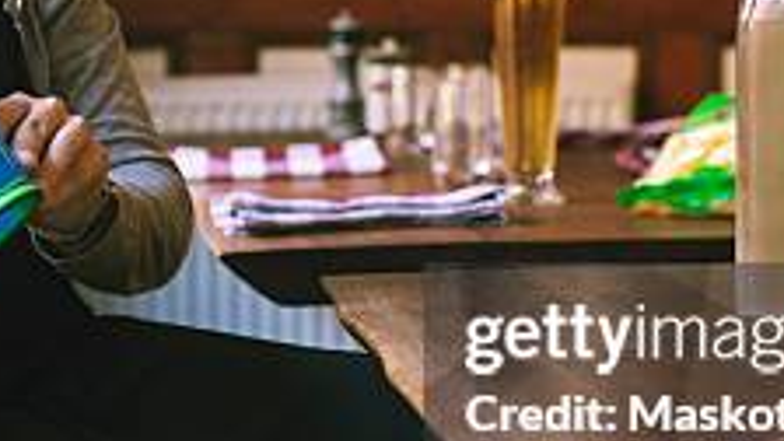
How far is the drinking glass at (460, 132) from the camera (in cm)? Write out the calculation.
Endpoints: (465, 64), (465, 184)
Real size: about 13.3 cm
Size in the image = 184 - 64 = 120 px
Focal length: about 2210 px
Depth = focal length * real size / size in the image = 2210 * 13.3 / 120 = 244.9 cm
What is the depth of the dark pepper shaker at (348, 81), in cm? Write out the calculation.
Endpoints: (345, 10), (345, 138)
Real size: about 18.1 cm
Size in the image = 138 - 10 = 128 px
Depth = focal length * real size / size in the image = 2210 * 18.1 / 128 = 312.5 cm
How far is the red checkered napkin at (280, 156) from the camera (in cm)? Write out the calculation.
Endpoints: (176, 167), (385, 156)
Real size: about 22.7 cm
Size in the image = sqrt((385 - 176)^2 + (167 - 156)^2) = 209 px
Depth = focal length * real size / size in the image = 2210 * 22.7 / 209 = 240.0 cm
